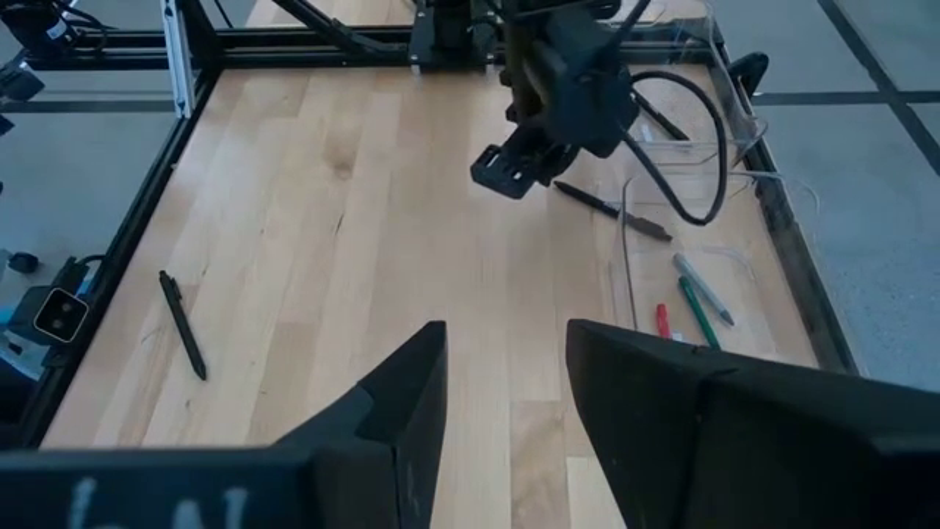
How far forward until the jaws are level with the green pencil in cm?
36.1 cm
Relative to the gripper, how far over to the left or right is the green pencil in cm?
21.3 cm to the right
